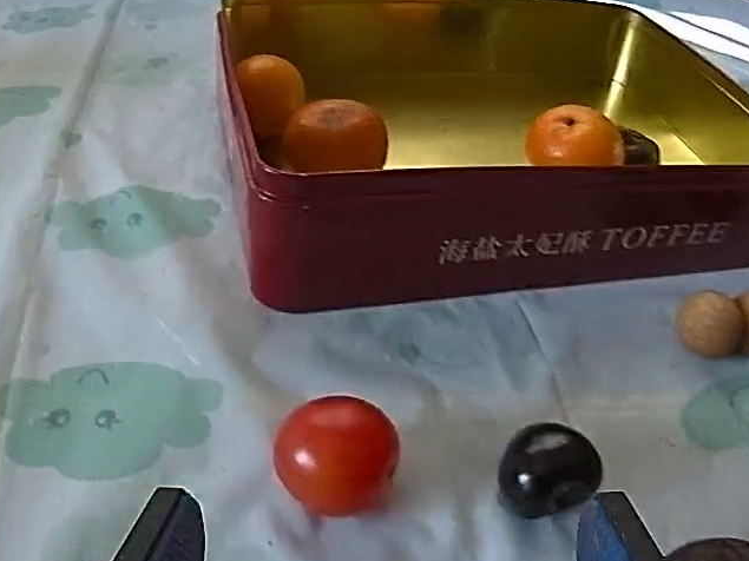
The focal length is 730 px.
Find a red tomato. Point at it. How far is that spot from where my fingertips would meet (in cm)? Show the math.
Where the fingertips would meet: pixel (386, 501), depth ≈ 13.1 cm
Red tomato: pixel (334, 447), depth ≈ 17.0 cm
Ahead = object depth - fingertip depth = 17.0 - 13.1 = 3.9 cm
Right of the fingertips ≈ -1.2 cm
Down from the fingertips ≈ -0.3 cm
Total distance = √(ahead² + right² + down²) = √(3.9² + (-1.2)² + (-0.3)²) = 4.1 cm
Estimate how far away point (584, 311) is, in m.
0.252
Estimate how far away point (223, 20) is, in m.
0.297
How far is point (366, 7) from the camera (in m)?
0.347
